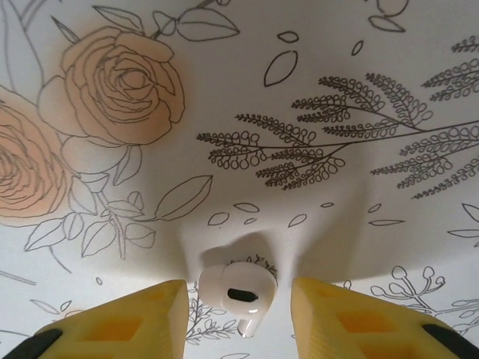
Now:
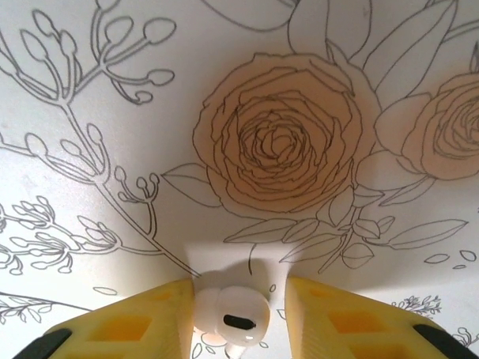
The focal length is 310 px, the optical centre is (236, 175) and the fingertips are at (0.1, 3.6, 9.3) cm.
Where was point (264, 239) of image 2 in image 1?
[52, 240]
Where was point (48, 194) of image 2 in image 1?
out of view
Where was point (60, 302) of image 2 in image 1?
out of view
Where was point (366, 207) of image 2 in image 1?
[104, 190]
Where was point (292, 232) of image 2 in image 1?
[67, 228]
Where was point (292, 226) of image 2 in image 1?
[63, 224]
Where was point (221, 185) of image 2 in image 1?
out of view
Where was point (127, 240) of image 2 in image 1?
out of view
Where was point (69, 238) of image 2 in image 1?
out of view
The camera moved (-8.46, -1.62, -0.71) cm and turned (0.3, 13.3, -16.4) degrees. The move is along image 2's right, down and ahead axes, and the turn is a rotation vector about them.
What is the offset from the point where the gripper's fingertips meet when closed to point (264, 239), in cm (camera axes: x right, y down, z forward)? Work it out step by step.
Same point in image 1: (52, 240)
Lens distortion: small
Corrected for the turn = (52, 240) rotated by (-0.3, -13.3, 16.4) degrees = (-77, 178)
Parallax in x = -77 − 264 = -341 px
Pixels from centre = -77 − 236 = -313 px
Depth = (focal length × move right − pixels from centre × move ahead) ÷ parallax = (310 × (-8.46) − (-313) × (-0.71)) ÷ (-341) = (-2622.6 − 222.23) ÷ (-341) = -2844.83 ÷ (-341) = 8.3 cm
Right of the camera = (x − centre x) × depth ÷ focal length = (264 − 236) × 8.3 ÷ 310 = 0.7 cm
Down from the camera = (y − centre y) × depth ÷ focal length = (239 − 175) × 8.3 ÷ 310 = 1.7 cm
Offset = (right, down, depth) − fingertips = (0.7, 1.7, 8.3) − (0.1, 3.6, 9.3) = (0.6, -1.9, -1.0) cm
Between the fingers? no
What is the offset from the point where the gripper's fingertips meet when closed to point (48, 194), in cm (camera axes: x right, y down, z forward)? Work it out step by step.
Same point in image 1: out of view, so can't triangulate
Estimated depth ≈ 7.4 cm
Right of the camera = (x − centre x) × depth ÷ focal length = (48 − 236) × 7.4 ÷ 310 = -4.5 cm
Down from the camera = (y − centre y) × depth ÷ focal length = (194 − 175) × 7.4 ÷ 310 = 0.5 cm
Offset = (right, down, depth) − fingertips = (-4.5, 0.5, 7.4) − (0.1, 3.6, 9.3) = (-4.6, -3.1, -1.9) cm
Between the fingers? no
